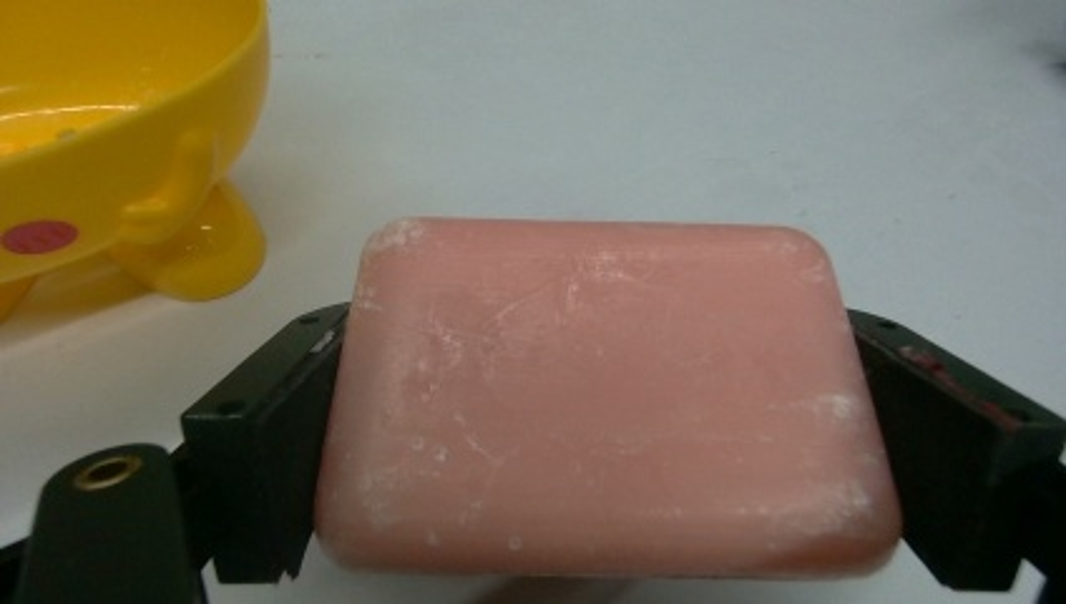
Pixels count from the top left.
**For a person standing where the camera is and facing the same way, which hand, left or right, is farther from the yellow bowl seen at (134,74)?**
Right

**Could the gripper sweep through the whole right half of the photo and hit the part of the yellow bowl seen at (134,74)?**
No

